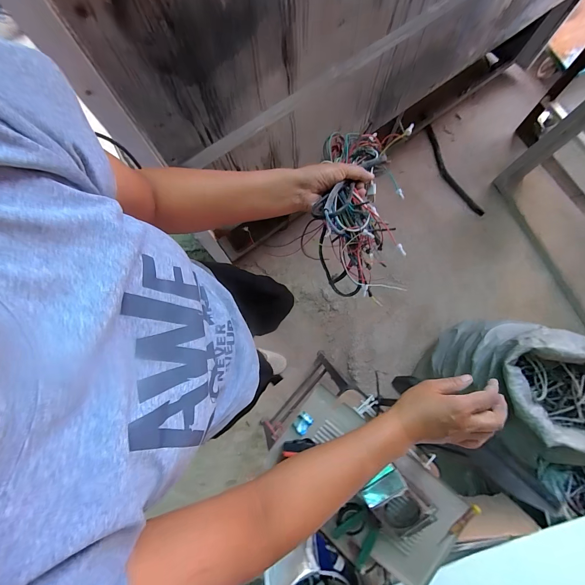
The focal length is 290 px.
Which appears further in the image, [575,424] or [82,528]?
[575,424]

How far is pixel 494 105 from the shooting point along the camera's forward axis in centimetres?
157.4

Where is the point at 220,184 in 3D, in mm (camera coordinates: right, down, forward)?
(-96, -144, 389)

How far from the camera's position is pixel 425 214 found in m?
1.547

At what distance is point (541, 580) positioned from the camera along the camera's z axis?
1106mm

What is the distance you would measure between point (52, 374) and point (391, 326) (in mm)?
1314

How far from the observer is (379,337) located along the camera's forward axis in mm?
1339

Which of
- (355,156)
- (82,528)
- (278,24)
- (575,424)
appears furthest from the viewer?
(575,424)

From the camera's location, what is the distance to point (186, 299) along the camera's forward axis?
0.855 feet

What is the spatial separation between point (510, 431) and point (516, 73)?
1789mm

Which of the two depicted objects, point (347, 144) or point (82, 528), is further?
point (347, 144)

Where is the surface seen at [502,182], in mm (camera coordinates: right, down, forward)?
(1061, -557, 1475)

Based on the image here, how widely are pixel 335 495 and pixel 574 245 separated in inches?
66.02

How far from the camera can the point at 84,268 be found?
18.4 cm

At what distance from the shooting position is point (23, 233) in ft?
0.522

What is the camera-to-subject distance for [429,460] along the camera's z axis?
2.183 feet

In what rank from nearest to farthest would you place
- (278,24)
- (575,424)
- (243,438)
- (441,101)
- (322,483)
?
(322,483), (278,24), (575,424), (243,438), (441,101)

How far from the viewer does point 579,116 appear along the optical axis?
1.089 m

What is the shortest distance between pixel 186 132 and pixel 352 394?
0.690 m

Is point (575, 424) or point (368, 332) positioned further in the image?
point (368, 332)

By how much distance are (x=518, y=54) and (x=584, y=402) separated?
166.7cm

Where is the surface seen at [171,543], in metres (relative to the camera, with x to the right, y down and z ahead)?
(-0.099, 0.206, 0.239)

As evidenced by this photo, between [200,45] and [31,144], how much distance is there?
17.90 inches
